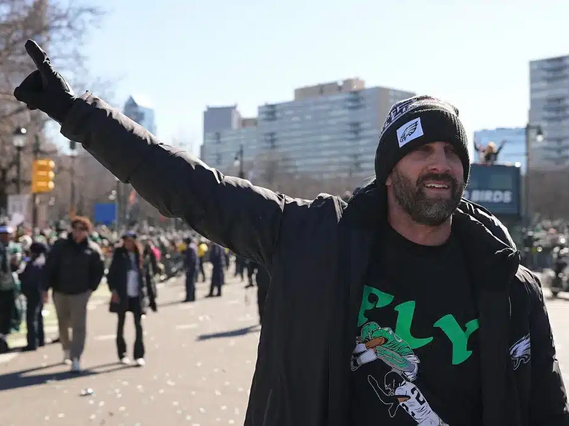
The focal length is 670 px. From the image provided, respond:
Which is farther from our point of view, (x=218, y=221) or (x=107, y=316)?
(x=107, y=316)

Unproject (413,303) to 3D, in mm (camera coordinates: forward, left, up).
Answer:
(2208, -430, -301)

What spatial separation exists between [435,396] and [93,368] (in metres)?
7.84

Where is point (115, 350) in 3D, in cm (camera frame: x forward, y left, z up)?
(1069, 271, -220)

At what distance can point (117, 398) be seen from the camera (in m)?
7.42

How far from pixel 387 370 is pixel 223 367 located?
7211 mm

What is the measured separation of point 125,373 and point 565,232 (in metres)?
51.3

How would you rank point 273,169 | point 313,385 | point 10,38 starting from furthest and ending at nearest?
point 273,169, point 10,38, point 313,385

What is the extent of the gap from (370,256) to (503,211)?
20.3 meters

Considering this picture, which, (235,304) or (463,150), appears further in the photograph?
(235,304)

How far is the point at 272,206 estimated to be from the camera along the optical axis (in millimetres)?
2259

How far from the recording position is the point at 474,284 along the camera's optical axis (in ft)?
7.51

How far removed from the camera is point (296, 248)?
2.16 m

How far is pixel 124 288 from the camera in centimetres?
942

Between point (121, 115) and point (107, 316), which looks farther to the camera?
point (107, 316)

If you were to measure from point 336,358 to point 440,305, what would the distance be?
0.42 meters

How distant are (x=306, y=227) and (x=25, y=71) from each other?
2174cm

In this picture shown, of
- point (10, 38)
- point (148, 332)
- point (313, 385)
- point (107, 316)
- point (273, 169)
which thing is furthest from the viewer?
point (273, 169)

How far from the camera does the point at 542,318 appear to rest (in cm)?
239

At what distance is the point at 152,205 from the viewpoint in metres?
2.33

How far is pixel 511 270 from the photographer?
91.9 inches

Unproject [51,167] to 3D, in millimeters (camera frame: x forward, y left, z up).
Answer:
(21776, 7574, 1483)

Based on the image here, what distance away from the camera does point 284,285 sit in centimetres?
213
